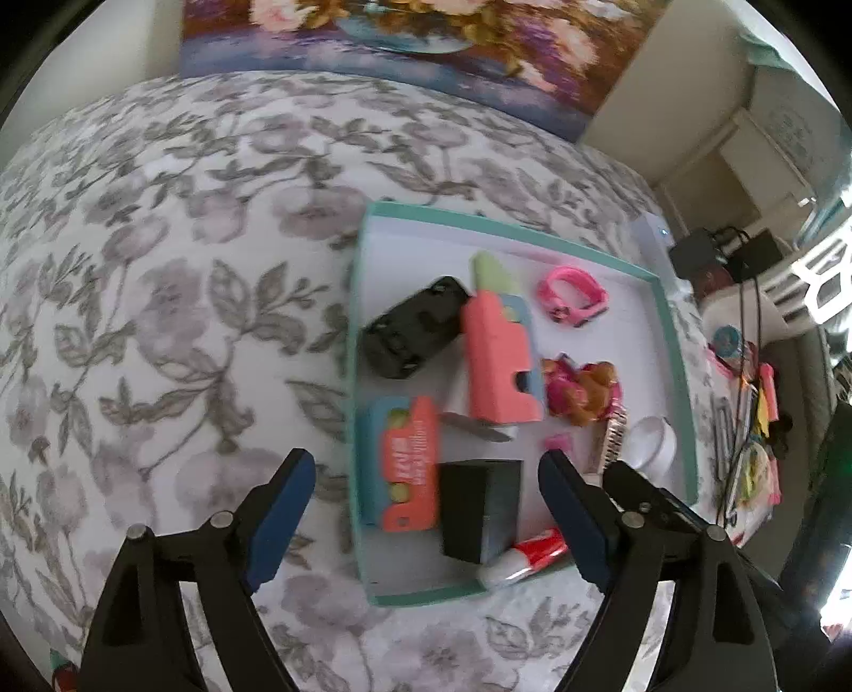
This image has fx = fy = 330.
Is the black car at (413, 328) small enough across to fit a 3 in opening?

yes

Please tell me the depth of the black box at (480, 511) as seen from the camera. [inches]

approximately 5.5 in

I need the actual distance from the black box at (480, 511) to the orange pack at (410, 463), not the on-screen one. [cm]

approximately 4.1 cm

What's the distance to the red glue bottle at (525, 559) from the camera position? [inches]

approximately 5.7 in

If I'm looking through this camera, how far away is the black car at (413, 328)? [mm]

approximately 175 mm

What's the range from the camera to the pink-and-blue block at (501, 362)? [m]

approximately 0.156 m

